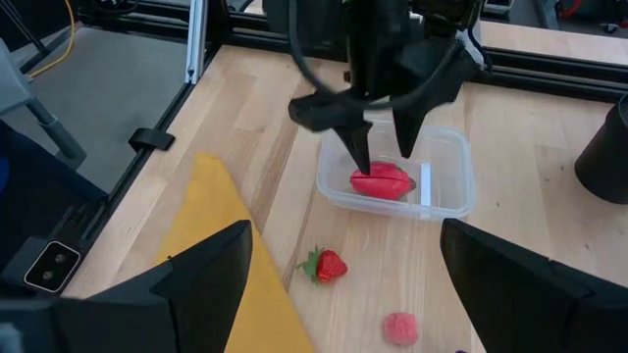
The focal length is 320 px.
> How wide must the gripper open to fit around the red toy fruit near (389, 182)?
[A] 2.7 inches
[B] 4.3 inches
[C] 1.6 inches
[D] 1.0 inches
[C]
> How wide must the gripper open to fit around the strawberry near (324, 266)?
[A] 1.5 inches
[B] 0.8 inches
[A]
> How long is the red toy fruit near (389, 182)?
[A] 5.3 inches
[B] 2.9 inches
[B]
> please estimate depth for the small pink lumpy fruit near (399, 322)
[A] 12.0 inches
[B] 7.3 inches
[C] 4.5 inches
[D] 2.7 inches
[A]
